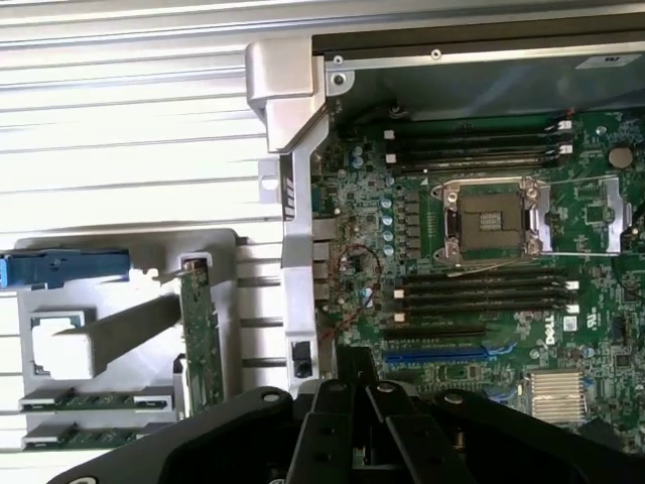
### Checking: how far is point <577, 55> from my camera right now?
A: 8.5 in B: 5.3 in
A

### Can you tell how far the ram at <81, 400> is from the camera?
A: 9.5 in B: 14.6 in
B

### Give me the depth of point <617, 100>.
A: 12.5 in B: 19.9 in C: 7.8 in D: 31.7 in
A

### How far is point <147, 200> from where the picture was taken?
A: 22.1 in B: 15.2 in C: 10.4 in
B

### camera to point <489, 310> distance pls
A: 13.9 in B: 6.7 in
A

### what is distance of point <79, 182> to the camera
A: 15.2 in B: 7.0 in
A

